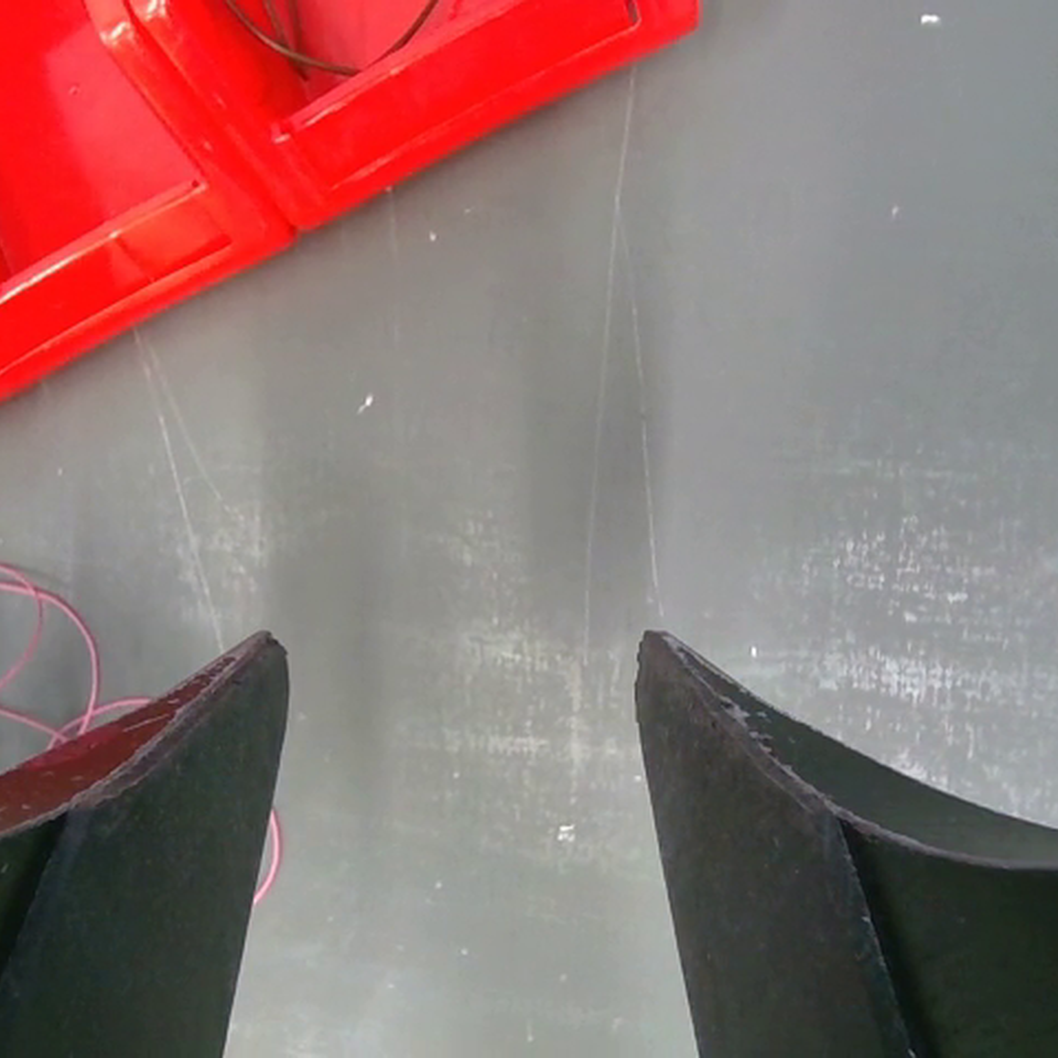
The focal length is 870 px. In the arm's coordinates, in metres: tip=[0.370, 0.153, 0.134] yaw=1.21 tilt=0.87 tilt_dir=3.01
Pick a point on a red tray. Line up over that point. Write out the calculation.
Red tray: at (9, 177)
Going straight down, the gripper lands at: (565, 590)
Error right in the image ≈ -0.193 m
Error up in the image ≈ 0.137 m
Image right, in the arm's axes = (cos(yaw), sin(yaw)) = (cos(1.21), sin(1.21)) = (0.353, 0.936)
Image up, in the arm's axes = (-sin(yaw), cos(yaw)) = (-0.936, 0.353)
Move = error right * image right + error up * image up = -0.193 * (0.353, 0.936) + 0.137 * (-0.936, 0.353) = (-0.196, -0.132) m
New position = tip + move = (0.370, 0.153) + (-0.196, -0.132) = (0.174, 0.021) m
Distance to move = sqrt((-0.196)^2 + (-0.132)^2) = 0.236 m
Lined up to begin with (within 0.02 m)? 0.236 >= 0.02, so no
